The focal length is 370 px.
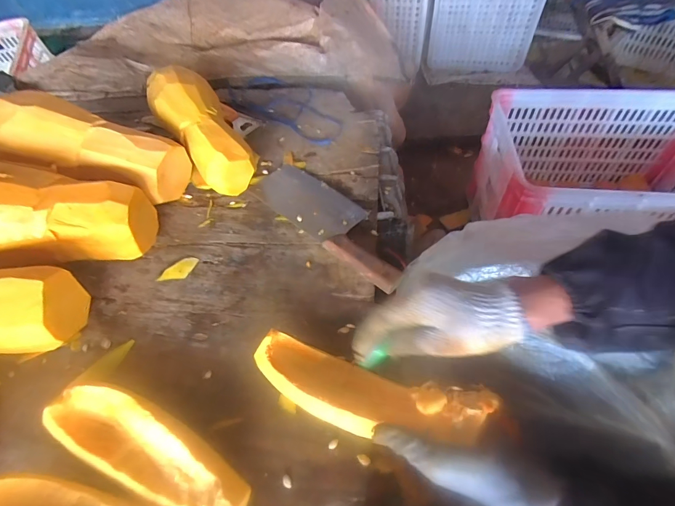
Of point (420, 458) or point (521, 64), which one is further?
point (521, 64)

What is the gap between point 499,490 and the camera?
11.76 inches

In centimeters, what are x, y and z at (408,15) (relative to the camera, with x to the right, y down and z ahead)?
(24.2, -81.6, 126.1)

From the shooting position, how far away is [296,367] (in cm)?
39.7

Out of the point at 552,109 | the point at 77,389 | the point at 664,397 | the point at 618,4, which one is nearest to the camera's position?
the point at 664,397

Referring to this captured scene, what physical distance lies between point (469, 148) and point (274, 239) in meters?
0.858

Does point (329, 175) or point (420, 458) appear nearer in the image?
point (420, 458)

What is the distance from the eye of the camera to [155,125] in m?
0.735

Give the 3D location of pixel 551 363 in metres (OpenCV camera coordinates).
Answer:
(0.219, 0.113, 0.376)

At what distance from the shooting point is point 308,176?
2.039ft

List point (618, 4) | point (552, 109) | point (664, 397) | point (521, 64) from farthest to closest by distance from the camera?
point (521, 64), point (618, 4), point (552, 109), point (664, 397)

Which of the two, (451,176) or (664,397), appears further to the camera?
(451,176)

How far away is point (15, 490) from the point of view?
0.348 m

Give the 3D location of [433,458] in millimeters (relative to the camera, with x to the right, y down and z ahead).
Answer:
(83, 178, 317)

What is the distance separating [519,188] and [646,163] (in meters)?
0.585

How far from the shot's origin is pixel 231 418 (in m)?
0.405

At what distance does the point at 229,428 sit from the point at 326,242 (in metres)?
0.258

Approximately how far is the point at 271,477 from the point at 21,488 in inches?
9.30

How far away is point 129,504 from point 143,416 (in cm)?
7.8

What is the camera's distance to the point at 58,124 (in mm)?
540

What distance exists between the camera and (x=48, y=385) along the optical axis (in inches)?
17.32

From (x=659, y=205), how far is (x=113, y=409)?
2.920 ft

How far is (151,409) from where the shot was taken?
39.4 cm
